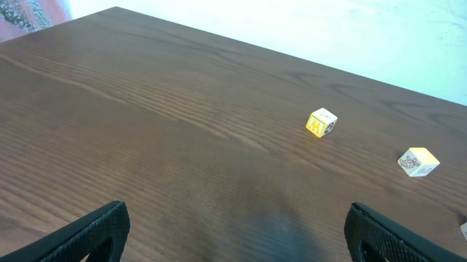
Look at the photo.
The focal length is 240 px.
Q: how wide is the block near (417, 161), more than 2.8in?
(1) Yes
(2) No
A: (2)
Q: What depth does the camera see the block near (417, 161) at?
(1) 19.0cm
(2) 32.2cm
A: (2)
